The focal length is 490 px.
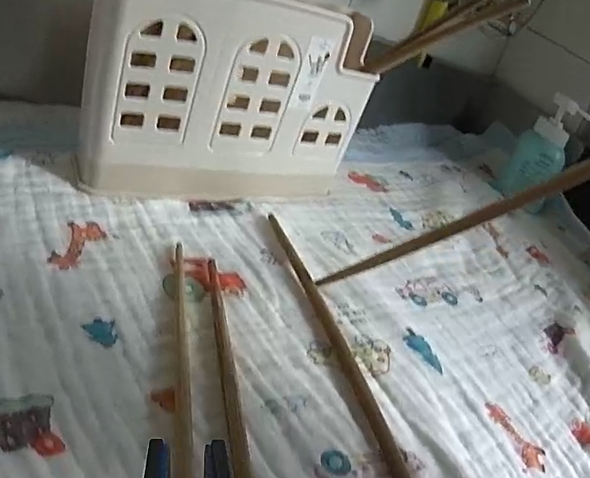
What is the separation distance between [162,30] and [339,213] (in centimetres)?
19.0

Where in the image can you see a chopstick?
(462, 222)

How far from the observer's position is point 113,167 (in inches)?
11.40

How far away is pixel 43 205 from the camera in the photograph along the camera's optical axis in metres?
0.266

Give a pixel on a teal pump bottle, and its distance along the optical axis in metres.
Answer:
(534,158), 0.568 metres

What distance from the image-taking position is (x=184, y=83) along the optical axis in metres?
0.274

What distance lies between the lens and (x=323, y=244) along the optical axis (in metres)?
0.331

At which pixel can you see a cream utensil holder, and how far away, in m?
[222, 94], 0.289 m

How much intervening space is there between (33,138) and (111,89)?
10.8cm

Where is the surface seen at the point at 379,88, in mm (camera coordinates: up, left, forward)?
(180, -104, 566)

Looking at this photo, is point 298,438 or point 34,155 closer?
point 298,438

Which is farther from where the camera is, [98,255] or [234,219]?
[234,219]

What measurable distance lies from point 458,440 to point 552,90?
608 millimetres

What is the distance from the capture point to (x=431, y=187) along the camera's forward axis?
502 mm

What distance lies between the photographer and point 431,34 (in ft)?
1.037

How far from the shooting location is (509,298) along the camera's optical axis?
0.376 meters

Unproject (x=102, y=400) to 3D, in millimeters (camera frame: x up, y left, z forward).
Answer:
(-63, 76, 177)

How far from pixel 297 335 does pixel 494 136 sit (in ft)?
1.859

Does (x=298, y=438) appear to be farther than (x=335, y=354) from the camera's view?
No

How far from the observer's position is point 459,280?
36.6cm
